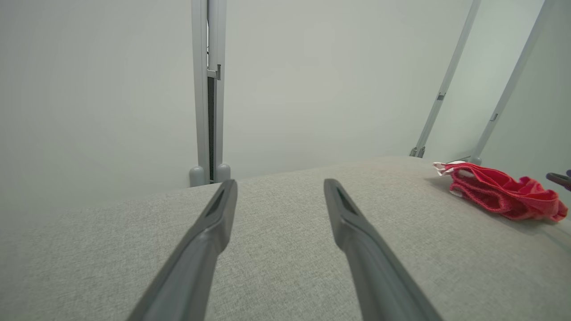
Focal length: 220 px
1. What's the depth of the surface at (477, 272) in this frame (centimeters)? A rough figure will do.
Roughly 21 centimeters from the viewpoint.
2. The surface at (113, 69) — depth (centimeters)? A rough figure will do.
42 centimeters.
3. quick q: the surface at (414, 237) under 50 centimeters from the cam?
Yes
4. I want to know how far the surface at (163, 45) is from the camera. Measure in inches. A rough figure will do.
I'd say 17 inches.
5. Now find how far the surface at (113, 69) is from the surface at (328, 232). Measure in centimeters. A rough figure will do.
Roughly 50 centimeters.
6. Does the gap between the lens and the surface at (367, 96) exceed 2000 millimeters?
No
